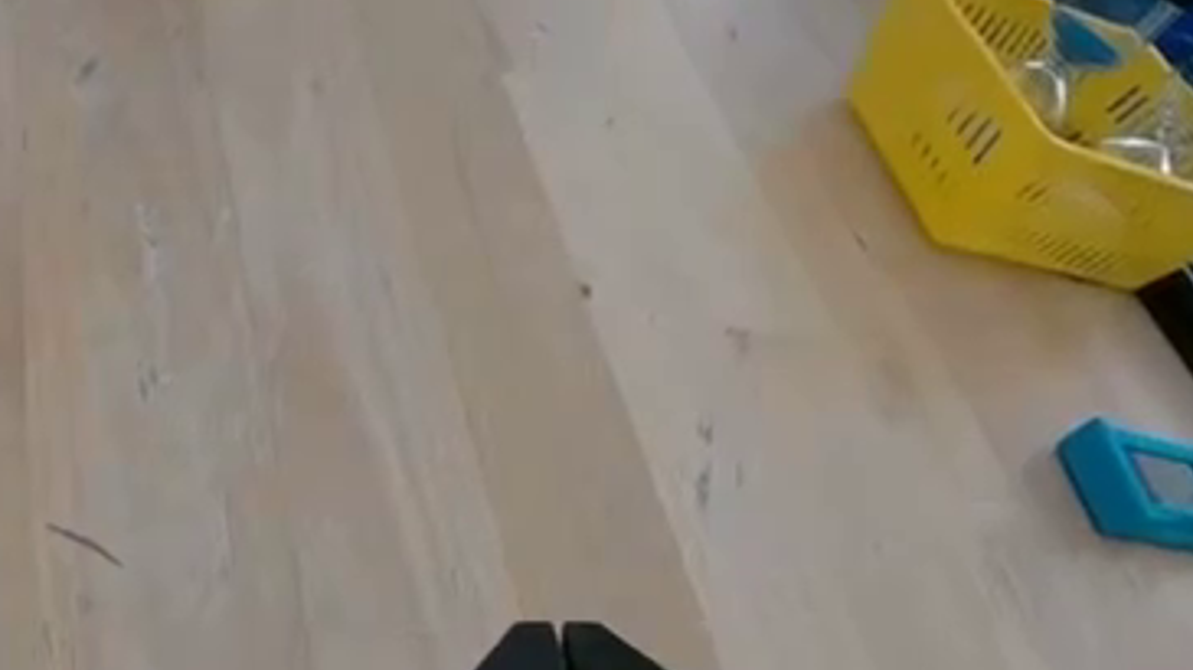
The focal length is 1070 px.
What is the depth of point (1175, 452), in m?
0.350
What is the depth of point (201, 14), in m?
0.282
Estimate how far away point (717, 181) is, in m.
0.350
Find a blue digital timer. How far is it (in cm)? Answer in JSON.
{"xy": [1155, 488], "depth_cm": 33.8}
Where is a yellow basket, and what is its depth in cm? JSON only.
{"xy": [1018, 194], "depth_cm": 36.3}
